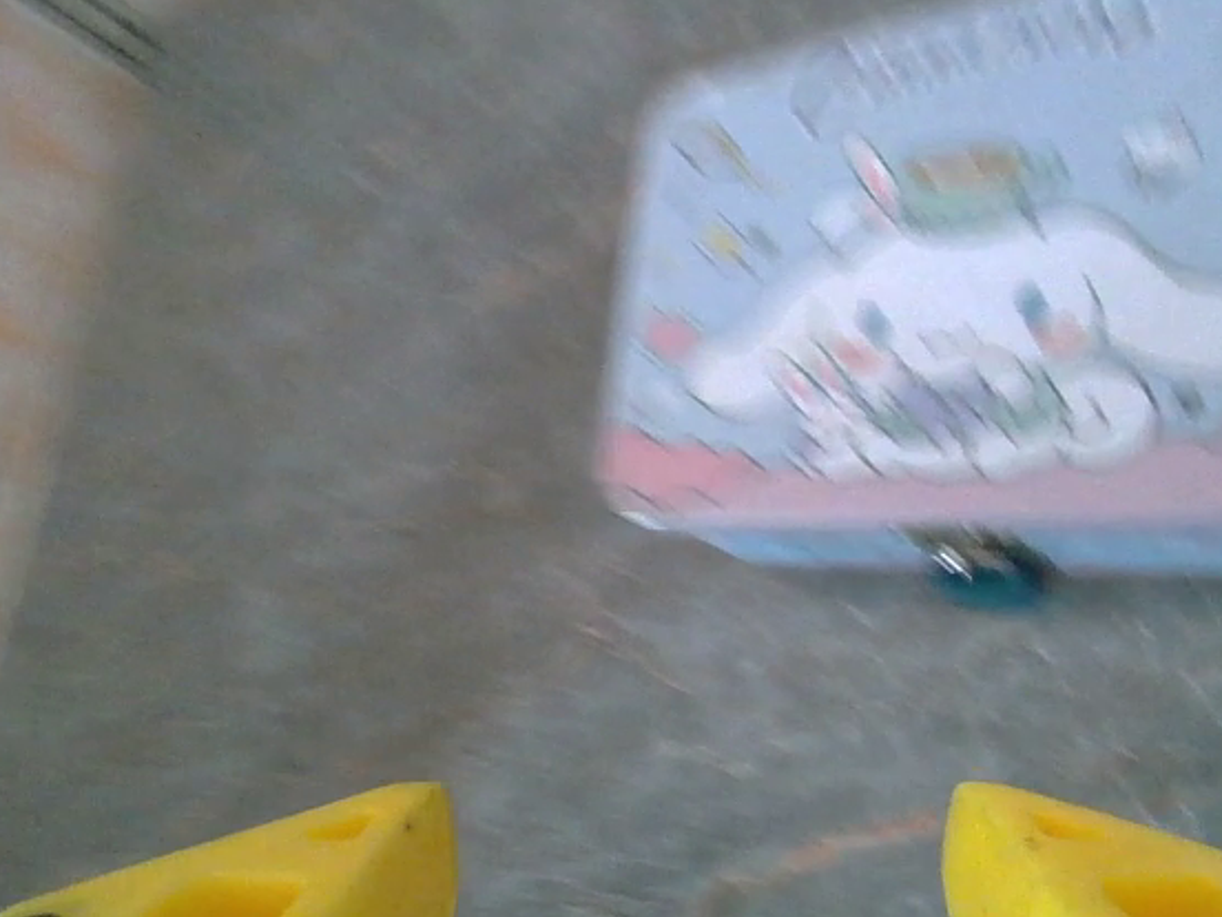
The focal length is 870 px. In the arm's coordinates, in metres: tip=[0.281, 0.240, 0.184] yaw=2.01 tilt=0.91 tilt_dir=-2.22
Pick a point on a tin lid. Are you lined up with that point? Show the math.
Tin lid: at (1006, 260)
Where the gripper would land if it went straight down: (1018, 802)
Offset right in the image ≈ 0.026 m
Offset up in the image ≈ 0.112 m
Image right, in the arm's axes = (cos(yaw), sin(yaw)) = (cos(2.01), sin(2.01)) = (-0.425, 0.905)
Image up, in the arm's axes = (-sin(yaw), cos(yaw)) = (-0.905, -0.425)
Move = offset right · image right + offset up · image up = 0.026 · (-0.425, 0.905) + 0.112 · (-0.905, -0.425) = (-0.112, -0.024) m
New position = tip + move = (0.281, 0.240) + (-0.112, -0.024) = (0.169, 0.216) m
Distance to move = √((-0.112)² + (-0.024)²) = 0.115 m
Lined up (within 0.02 m)? 0.115 ≥ 0.02, so no
